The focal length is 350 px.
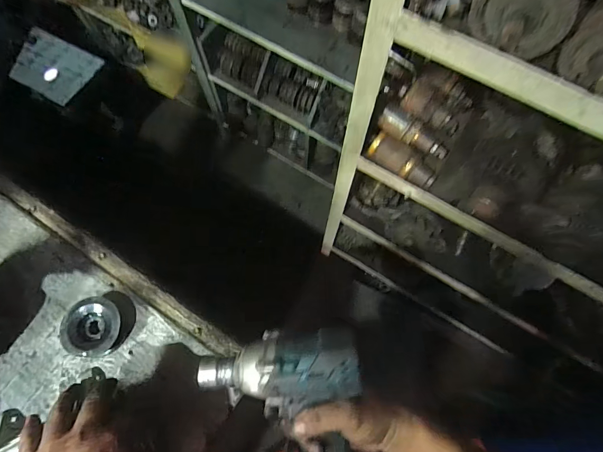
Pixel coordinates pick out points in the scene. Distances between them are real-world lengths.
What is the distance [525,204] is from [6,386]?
0.828m

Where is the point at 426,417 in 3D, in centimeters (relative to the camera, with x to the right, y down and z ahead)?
(51.5, 78.8, 143.0)

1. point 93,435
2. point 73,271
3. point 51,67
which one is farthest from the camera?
point 51,67

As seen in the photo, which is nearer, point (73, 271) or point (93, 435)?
point (93, 435)

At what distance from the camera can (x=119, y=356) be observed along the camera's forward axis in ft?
1.618

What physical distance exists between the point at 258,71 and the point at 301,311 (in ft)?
3.158

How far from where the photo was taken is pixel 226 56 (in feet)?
3.794

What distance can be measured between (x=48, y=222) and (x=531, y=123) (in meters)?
0.784

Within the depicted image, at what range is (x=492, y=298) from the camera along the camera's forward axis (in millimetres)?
980

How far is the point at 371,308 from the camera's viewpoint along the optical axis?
147.1cm

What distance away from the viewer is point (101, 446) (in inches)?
12.34

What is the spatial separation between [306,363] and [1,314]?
482 millimetres

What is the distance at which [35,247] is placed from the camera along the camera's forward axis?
546 millimetres

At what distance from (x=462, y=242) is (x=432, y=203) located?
30.2cm

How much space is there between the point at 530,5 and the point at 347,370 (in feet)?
1.249

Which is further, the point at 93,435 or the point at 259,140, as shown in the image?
the point at 259,140

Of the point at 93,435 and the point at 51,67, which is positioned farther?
the point at 51,67

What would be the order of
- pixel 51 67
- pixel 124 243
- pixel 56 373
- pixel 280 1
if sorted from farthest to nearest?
pixel 124 243
pixel 51 67
pixel 280 1
pixel 56 373

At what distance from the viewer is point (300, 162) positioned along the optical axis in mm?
1421

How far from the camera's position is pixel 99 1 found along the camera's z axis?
1301mm

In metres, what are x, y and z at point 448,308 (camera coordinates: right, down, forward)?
(0.565, 0.318, 1.339)

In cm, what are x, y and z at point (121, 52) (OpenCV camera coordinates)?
(-72.9, -70.7, 142.1)

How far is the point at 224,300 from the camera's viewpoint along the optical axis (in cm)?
165.6
